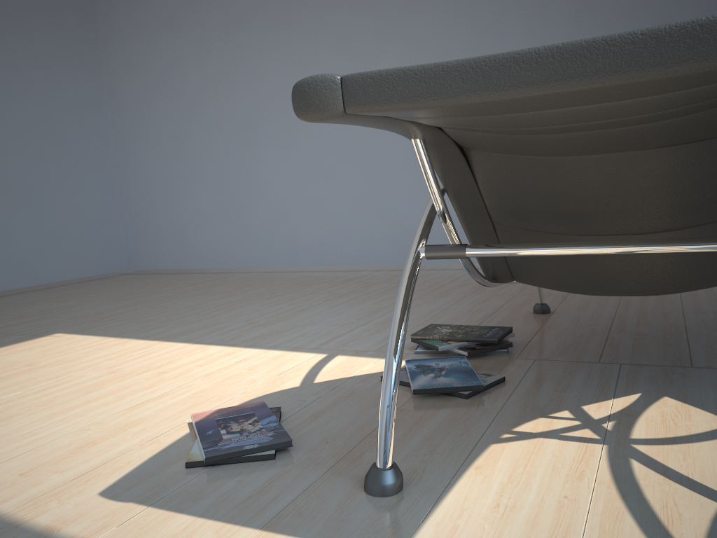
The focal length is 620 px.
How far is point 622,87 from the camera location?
620 millimetres

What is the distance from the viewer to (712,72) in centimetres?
58

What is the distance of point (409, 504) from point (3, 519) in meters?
0.75

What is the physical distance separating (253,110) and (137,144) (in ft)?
4.26

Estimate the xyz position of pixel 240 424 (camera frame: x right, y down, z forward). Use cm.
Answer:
(-28, 37, 148)

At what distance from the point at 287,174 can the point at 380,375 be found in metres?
3.30

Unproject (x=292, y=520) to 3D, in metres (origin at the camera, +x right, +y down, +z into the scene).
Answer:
(-0.11, 0.43, 1.07)

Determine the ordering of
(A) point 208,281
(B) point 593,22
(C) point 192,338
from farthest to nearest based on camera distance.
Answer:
(A) point 208,281 > (B) point 593,22 > (C) point 192,338

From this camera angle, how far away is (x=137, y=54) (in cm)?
547

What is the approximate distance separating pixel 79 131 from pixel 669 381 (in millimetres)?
5204

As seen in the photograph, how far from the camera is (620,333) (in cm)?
224

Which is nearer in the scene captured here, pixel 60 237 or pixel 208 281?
pixel 208 281

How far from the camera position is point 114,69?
18.4 feet

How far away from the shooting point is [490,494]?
43.8 inches

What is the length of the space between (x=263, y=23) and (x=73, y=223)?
2.35 meters

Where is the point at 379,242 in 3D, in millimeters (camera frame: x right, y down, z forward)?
(156, -204, 4688)

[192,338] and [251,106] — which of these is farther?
[251,106]

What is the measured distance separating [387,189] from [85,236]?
277cm

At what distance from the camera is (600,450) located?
49.8 inches

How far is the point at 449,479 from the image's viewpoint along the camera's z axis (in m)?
1.18

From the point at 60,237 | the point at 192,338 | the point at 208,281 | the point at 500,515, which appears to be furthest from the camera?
the point at 60,237

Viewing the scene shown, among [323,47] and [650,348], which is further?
[323,47]

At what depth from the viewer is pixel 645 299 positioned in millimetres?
2834
